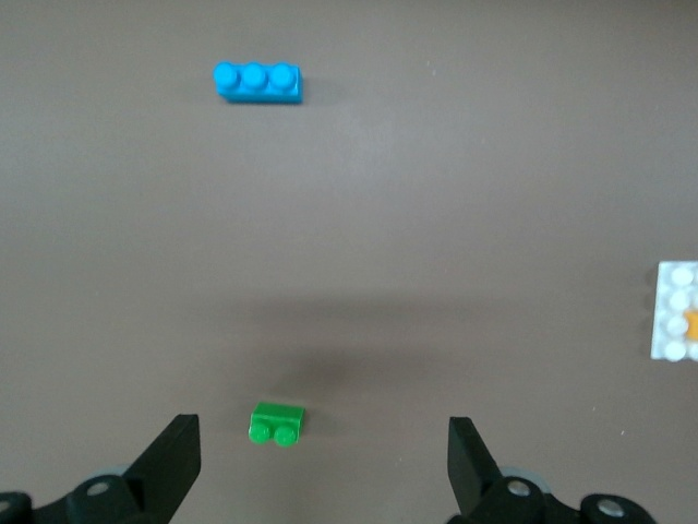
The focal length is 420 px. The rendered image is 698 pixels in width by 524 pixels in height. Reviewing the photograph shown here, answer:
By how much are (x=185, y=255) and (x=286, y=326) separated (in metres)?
0.158

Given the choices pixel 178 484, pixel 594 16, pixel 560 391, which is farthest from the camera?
pixel 560 391

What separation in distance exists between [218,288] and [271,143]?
196 millimetres

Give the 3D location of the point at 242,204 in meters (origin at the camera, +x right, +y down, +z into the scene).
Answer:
(-0.138, -0.078, 0.531)

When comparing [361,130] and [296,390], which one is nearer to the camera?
[361,130]

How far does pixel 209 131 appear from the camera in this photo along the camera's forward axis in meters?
0.518

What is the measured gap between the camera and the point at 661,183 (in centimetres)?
52.0

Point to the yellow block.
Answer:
(692, 324)

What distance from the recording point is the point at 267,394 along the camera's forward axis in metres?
0.566

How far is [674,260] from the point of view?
533 mm

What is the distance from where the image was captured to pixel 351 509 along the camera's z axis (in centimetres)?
59.0

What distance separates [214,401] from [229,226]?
0.777 feet

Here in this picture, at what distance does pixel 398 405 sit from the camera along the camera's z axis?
1.858 feet

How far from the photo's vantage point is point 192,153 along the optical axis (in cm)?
52.2

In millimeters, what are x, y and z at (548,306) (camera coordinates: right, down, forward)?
(253, 51, 545)

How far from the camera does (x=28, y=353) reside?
0.563m

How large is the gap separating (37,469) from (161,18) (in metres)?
0.625
